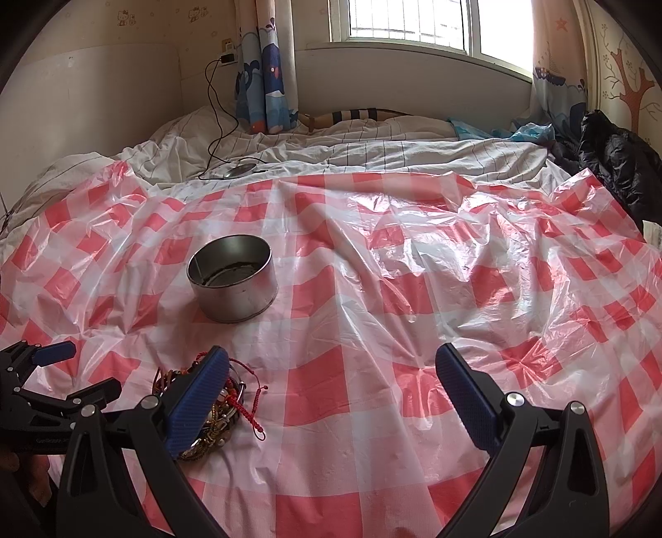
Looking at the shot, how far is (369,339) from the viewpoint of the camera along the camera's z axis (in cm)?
20.1

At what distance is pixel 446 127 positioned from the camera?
2.658ft

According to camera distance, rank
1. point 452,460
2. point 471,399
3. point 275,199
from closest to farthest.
point 471,399, point 452,460, point 275,199

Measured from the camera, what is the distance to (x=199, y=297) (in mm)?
242

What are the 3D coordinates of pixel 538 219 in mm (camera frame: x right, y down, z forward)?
(384, -109, 352)

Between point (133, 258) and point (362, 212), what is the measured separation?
0.393 meters

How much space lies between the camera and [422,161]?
0.622 metres

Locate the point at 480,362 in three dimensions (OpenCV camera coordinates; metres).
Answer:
(0.136, 0.078, 0.196)

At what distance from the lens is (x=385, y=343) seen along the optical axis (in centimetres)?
21.3

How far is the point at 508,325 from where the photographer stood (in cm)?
21.9

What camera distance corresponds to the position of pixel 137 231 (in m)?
0.388

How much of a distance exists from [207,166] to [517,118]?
1389mm

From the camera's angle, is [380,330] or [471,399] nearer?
[471,399]

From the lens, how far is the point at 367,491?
0.109 m

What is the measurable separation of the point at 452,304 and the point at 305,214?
10.36 inches

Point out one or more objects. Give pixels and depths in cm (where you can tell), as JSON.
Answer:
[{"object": "rumpled white bedsheet", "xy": [371, 152], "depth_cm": 67.6}, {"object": "window", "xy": [408, 24]}, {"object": "cable", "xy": [215, 108]}]

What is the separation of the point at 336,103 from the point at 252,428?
115.3 centimetres

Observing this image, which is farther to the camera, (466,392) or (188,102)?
(188,102)
